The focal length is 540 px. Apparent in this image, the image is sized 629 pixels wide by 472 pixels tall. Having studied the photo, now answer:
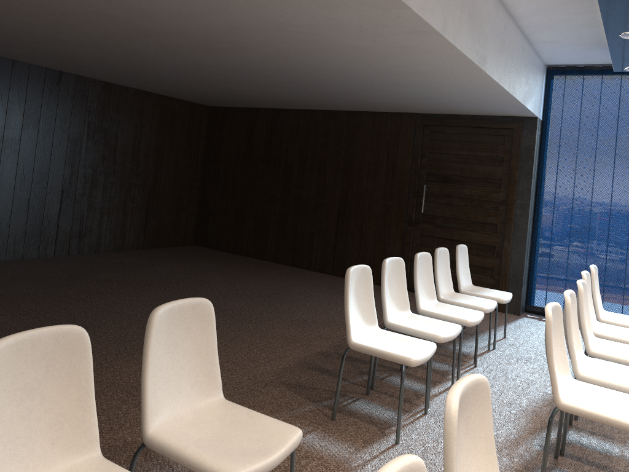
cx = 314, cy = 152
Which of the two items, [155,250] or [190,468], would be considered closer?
[190,468]

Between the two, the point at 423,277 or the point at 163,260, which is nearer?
the point at 423,277

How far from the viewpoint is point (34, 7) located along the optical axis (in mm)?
3933

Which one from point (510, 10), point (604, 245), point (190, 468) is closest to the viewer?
point (190, 468)

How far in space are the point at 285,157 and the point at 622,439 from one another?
236 inches

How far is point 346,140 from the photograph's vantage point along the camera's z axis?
805cm

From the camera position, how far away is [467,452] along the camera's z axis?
1.63 metres

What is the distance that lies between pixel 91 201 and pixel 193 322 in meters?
5.99

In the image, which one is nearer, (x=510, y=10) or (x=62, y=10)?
(x=62, y=10)

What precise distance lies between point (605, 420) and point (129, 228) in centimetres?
706

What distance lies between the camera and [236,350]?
429cm

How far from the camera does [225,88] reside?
23.2 ft

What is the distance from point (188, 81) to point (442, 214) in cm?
375

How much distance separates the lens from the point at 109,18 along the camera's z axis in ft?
13.3

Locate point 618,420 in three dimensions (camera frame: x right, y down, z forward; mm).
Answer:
(1430, 1261, 2535)

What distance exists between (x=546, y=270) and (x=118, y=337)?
5.05 meters

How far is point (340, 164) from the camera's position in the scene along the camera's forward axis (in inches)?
317

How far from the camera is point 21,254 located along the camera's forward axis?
6.82 m

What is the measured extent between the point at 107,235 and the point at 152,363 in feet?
20.9

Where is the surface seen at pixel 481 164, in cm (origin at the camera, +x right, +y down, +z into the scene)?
(218, 15, 704)

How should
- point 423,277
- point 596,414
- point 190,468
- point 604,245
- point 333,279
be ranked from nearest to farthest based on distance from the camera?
point 190,468, point 596,414, point 423,277, point 604,245, point 333,279

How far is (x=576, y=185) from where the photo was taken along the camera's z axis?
6.57 meters

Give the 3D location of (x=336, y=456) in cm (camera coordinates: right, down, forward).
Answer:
(11, 160, 283)
